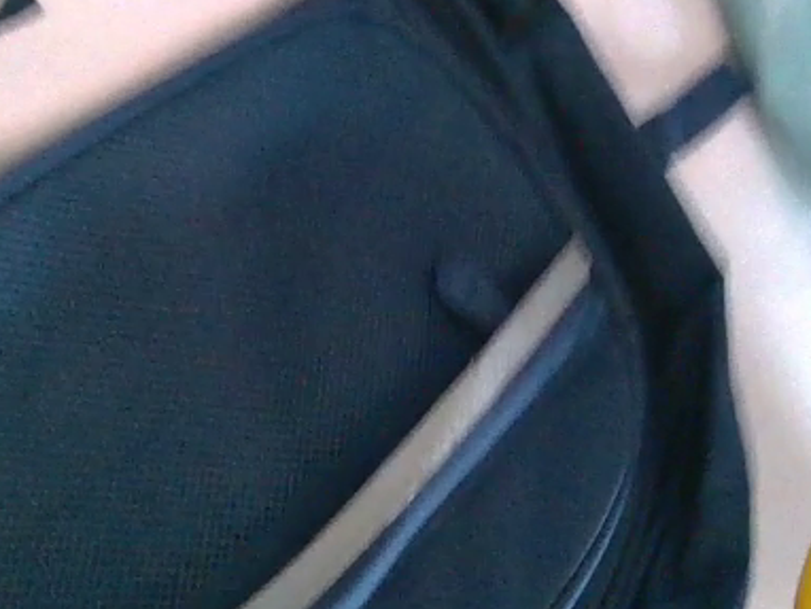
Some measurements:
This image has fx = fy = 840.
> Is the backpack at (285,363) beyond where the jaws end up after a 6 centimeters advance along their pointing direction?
yes
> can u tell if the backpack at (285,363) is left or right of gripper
left
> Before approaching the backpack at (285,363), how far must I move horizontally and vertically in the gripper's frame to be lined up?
left by 2.2 centimeters / down by 3.8 centimeters
